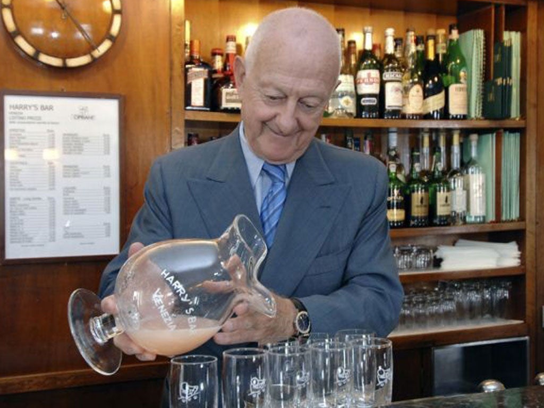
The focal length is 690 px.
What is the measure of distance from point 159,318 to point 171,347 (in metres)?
0.07

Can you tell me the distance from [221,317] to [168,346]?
99 mm

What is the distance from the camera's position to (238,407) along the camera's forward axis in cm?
107

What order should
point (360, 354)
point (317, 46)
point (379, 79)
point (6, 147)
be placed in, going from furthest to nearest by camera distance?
point (379, 79)
point (6, 147)
point (317, 46)
point (360, 354)

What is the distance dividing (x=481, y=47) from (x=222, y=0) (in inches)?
47.1

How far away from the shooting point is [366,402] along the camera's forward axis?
43.6 inches

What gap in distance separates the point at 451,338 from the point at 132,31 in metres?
1.89

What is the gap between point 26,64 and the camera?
2475 millimetres

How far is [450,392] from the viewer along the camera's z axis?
3.13 metres

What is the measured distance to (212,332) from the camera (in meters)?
1.16

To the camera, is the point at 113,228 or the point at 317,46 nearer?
the point at 317,46

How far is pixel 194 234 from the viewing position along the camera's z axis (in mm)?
1705

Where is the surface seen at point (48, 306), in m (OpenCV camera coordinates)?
(-0.83, 0.38, 2.55)

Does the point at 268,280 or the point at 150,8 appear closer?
the point at 268,280

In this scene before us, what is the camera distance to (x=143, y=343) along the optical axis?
1.14 metres

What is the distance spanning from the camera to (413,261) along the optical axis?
314cm

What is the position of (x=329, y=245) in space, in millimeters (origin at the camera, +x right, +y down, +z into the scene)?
(146, 106, 1741)

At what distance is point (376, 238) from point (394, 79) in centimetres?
134

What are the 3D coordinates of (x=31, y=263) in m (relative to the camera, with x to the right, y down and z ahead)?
(-0.88, 0.22, 2.51)

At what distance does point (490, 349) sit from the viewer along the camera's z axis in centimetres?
321

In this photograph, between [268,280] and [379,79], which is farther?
[379,79]

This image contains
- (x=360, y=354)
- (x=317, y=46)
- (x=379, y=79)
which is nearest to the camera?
(x=360, y=354)

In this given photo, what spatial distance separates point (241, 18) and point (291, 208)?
1.51 metres
